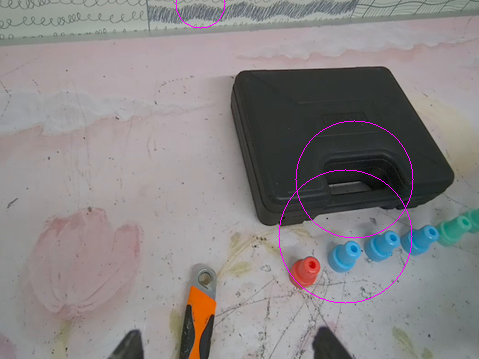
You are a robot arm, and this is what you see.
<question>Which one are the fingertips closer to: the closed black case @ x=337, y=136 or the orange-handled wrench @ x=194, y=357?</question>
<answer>the orange-handled wrench</answer>
